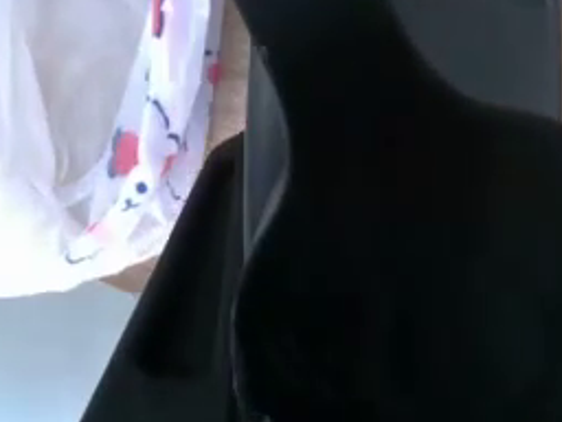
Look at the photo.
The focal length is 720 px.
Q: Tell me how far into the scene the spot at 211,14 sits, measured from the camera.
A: 34.9 cm.
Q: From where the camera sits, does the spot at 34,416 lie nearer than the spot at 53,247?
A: No.
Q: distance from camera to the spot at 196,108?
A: 38.0 cm.
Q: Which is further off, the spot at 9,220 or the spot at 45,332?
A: The spot at 45,332.
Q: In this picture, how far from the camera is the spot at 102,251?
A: 39.4 cm.
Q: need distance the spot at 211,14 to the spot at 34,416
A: 156.7 cm.
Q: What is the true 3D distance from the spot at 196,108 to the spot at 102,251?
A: 9.3 cm.
